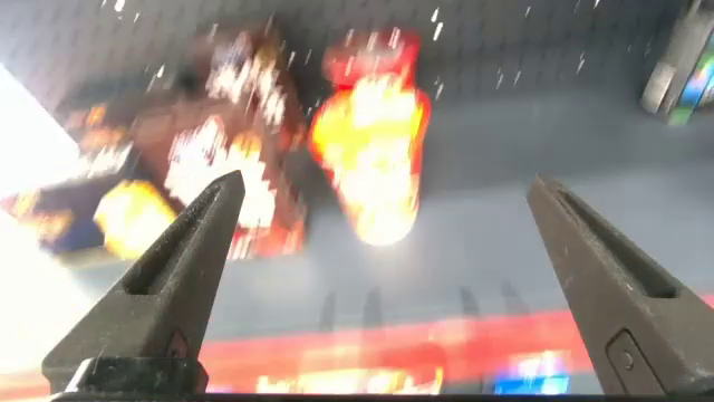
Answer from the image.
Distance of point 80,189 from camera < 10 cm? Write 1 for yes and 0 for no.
0
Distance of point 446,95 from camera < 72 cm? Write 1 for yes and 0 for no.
1
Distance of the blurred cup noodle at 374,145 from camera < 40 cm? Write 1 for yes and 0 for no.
1
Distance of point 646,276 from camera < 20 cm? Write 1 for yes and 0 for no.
1
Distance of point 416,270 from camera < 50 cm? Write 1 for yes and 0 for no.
1
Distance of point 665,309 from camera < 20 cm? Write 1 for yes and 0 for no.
1
